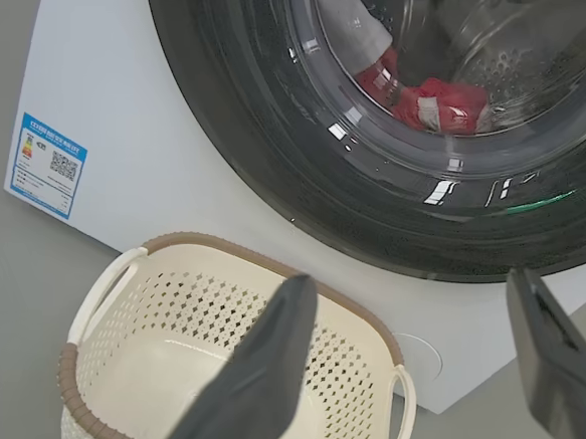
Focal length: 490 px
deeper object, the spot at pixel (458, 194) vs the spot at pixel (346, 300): the spot at pixel (346, 300)
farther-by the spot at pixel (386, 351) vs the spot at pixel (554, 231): 140 mm
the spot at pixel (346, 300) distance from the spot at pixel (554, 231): 240 mm
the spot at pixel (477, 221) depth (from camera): 408 mm
